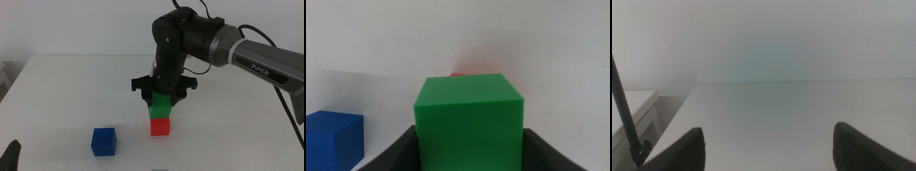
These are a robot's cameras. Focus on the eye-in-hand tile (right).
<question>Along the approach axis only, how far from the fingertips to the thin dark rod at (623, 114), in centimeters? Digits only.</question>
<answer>28.7</answer>
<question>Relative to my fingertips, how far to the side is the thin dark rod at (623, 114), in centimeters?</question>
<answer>28.7 left</answer>
